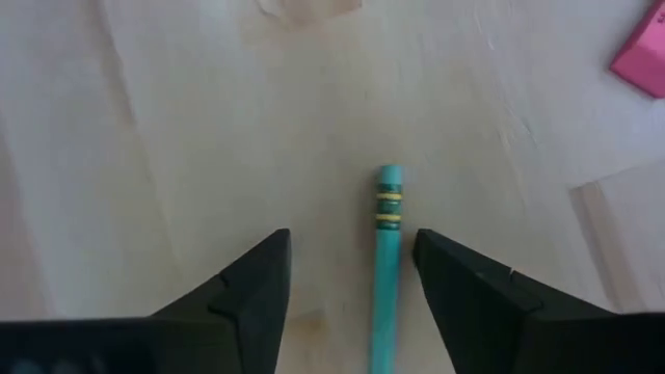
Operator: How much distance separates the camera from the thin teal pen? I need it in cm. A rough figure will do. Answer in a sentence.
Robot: Seen from the camera, the thin teal pen lies at a depth of 10 cm.
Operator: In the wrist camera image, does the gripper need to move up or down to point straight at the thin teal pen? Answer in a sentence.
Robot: As shown by the wrist cam, the gripper reaches the thin teal pen in aim by moving up.
